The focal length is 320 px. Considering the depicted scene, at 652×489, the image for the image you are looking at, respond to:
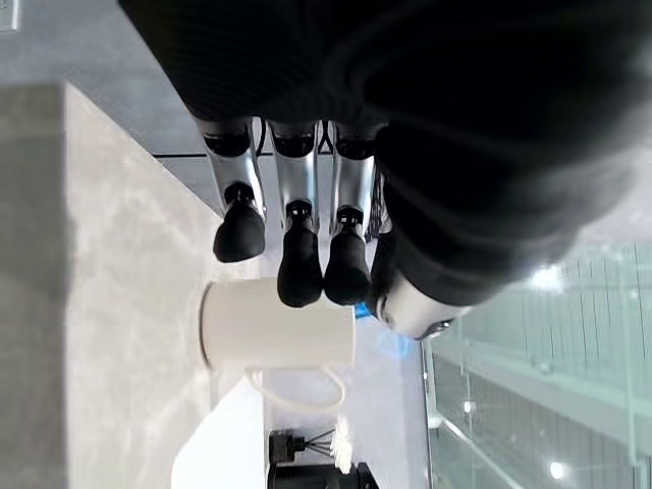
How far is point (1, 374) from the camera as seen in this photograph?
0.462 ft

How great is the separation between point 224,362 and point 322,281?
0.707 ft

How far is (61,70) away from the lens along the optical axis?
607 millimetres

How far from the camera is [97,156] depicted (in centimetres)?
16.1

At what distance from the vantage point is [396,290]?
0.100 meters

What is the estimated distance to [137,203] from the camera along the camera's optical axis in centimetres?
19.2

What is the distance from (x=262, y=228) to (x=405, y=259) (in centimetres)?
8.1

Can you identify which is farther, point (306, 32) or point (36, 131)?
point (36, 131)

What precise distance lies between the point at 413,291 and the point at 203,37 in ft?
0.252

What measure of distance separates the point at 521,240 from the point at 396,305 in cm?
5.1

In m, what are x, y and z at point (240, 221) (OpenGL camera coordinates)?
(-0.038, 0.018, -0.132)

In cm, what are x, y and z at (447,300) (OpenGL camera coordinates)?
(3.1, -0.9, -8.5)

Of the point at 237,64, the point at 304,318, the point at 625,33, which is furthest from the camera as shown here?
the point at 304,318

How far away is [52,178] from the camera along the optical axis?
147 millimetres

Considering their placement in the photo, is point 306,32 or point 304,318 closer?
point 306,32

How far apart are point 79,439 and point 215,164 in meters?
0.133

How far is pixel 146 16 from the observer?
61 millimetres

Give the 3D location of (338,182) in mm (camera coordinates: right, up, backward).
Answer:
(3, 34, -131)

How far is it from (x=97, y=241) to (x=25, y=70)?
2.432 ft

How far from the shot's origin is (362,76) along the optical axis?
0.169 ft

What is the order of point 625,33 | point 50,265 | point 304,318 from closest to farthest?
point 625,33, point 50,265, point 304,318

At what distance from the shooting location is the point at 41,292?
143mm

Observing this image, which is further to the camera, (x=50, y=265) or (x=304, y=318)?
(x=304, y=318)
